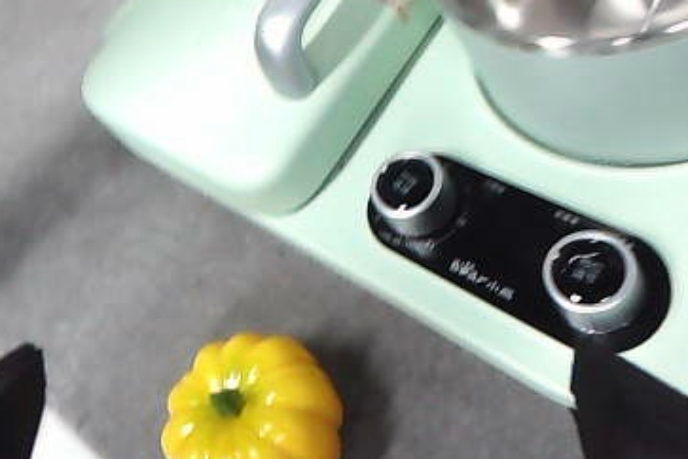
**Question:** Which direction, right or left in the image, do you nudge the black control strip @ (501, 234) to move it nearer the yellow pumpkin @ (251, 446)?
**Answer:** left

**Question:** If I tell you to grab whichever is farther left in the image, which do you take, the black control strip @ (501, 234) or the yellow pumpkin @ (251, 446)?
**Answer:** the yellow pumpkin

